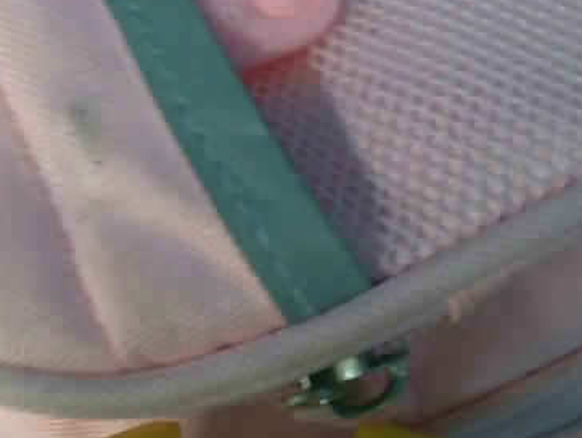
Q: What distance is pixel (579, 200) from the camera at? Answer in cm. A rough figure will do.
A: 7
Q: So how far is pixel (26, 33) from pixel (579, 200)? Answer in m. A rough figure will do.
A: 0.07
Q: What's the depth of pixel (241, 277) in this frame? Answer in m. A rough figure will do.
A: 0.07
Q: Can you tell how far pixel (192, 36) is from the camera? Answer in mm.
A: 74
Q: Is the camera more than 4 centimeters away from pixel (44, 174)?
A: yep
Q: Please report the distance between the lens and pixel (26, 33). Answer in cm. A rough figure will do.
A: 8
